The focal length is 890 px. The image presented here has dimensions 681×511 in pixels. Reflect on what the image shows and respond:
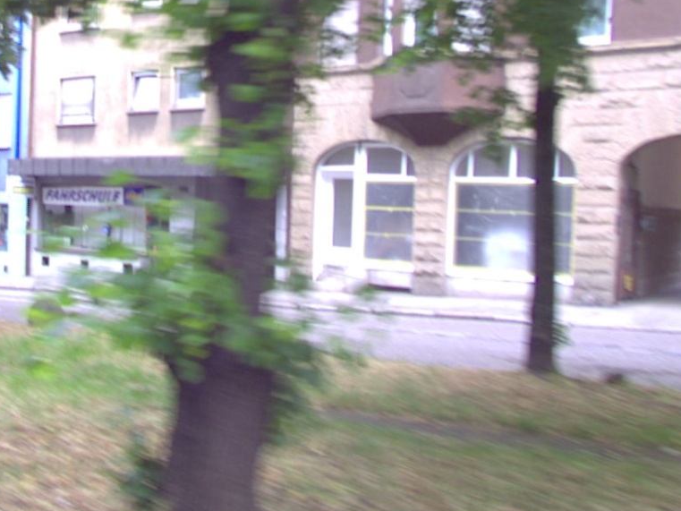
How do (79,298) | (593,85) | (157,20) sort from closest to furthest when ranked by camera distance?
(157,20), (593,85), (79,298)

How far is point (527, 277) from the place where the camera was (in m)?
18.7

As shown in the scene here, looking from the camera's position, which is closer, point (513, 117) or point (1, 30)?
point (1, 30)

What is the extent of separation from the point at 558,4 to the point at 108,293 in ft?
52.3

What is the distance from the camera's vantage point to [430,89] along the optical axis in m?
18.2

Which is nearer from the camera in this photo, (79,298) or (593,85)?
(593,85)

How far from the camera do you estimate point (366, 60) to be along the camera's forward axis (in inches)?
783

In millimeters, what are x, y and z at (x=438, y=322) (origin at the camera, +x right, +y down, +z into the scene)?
(1493, 1043, 15244)

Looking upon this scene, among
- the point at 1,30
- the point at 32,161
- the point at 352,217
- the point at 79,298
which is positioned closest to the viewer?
the point at 1,30

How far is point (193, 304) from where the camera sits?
18.0 meters

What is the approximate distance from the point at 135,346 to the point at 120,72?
1655cm

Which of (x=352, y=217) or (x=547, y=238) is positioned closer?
(x=547, y=238)

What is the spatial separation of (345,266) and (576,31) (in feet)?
48.7

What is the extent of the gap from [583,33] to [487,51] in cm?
1224

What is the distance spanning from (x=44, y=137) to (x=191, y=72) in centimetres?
561

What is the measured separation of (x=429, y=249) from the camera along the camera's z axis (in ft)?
63.5

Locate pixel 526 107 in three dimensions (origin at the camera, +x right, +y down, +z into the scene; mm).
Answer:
(3452, -2771, 18330)

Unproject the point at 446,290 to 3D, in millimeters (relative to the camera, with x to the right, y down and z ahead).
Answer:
(2051, 678, 19258)

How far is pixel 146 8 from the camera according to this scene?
3.00 m

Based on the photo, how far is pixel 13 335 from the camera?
868 cm

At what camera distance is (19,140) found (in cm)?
2530

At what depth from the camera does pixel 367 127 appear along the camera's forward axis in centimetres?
1996

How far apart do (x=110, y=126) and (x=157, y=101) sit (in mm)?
1669
